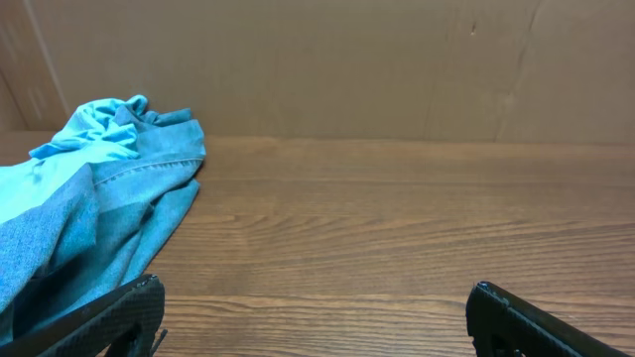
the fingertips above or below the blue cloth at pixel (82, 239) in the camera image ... below
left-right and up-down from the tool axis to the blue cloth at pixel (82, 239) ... 18 centimeters left; 8 centimeters down
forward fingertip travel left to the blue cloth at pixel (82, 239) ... 13 centimeters
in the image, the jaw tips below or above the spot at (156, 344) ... above
